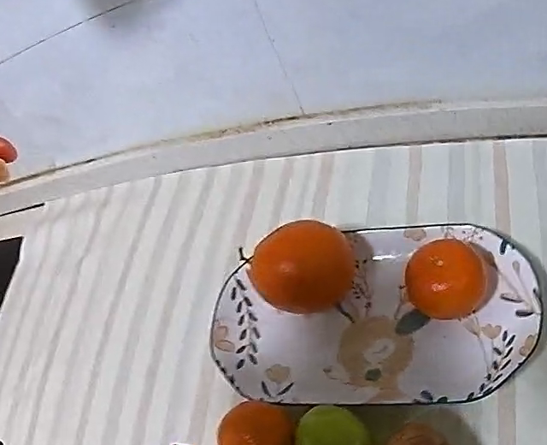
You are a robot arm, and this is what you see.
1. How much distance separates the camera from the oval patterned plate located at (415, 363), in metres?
Roughly 0.382 metres.
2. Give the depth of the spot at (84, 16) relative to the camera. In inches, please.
The spot at (84, 16) sits about 19.0 inches away.
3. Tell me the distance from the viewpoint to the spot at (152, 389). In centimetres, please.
About 47.3 centimetres.
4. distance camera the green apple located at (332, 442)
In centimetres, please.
I'd say 33.1 centimetres.
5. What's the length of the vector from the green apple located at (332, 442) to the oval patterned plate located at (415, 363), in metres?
Just about 0.096 metres.
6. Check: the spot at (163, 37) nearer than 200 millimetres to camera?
nope
